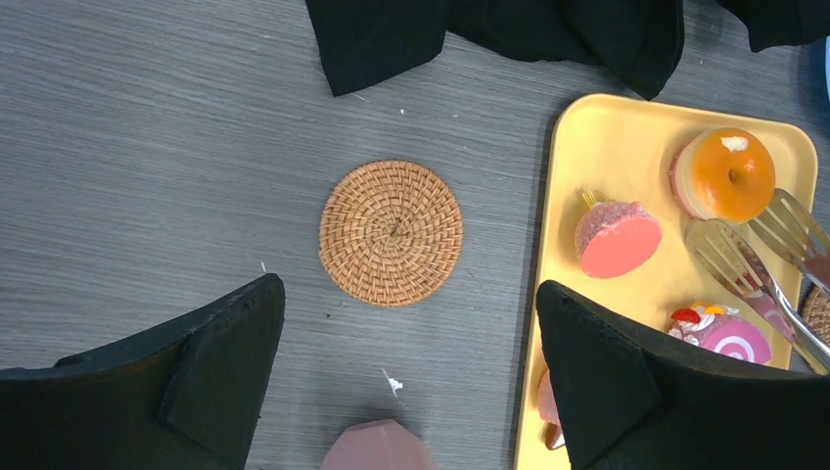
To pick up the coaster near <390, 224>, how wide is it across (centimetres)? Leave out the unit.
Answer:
9.6
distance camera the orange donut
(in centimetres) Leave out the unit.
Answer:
28.9
